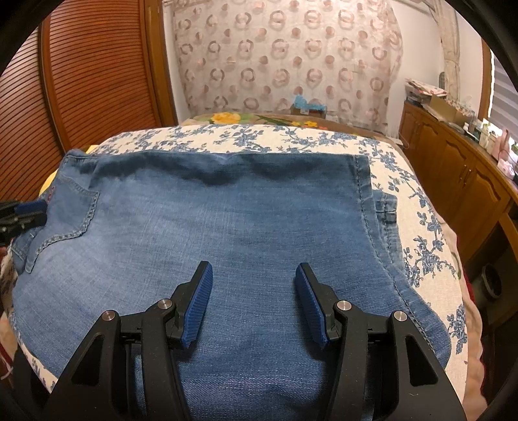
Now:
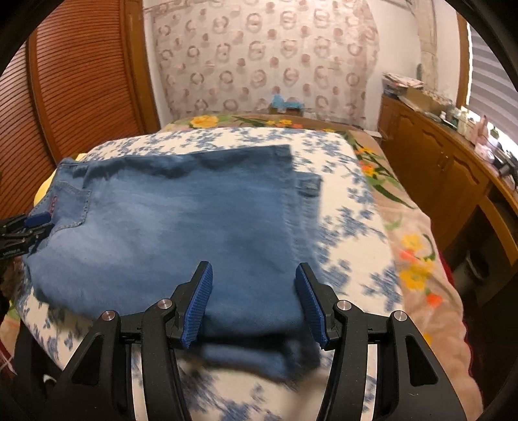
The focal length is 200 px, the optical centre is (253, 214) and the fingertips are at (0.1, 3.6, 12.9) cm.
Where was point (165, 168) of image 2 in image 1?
[203, 172]
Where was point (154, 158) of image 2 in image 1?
[184, 156]
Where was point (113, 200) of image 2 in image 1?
[128, 208]
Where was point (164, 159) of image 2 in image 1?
[200, 158]
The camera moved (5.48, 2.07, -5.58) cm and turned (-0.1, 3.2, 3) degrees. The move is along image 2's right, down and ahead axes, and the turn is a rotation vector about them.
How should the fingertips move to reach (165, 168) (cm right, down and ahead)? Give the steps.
Match in image 1: (203, 172)
Lens distortion: too large to triangulate
Depth ≈ 24.4 cm
Right of the camera ≈ -11.7 cm
Down from the camera ≈ -6.1 cm
Offset = (right, down, depth) - fingertips = (-11.7, -6.1, 24.4) - (0.1, 3.6, 12.9) = (-11.8, -9.7, 11.5) cm
Would closing now pinch that exact spot? no
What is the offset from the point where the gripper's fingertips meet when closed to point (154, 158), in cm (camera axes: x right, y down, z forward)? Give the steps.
Match in image 1: (184, 156)
Lens distortion: too large to triangulate
Depth ≈ 24.8 cm
Right of the camera ≈ -13.9 cm
Down from the camera ≈ -7.8 cm
Offset = (right, down, depth) - fingertips = (-13.9, -7.8, 24.8) - (0.1, 3.6, 12.9) = (-14.0, -11.4, 11.9) cm
Would closing now pinch that exact spot? no
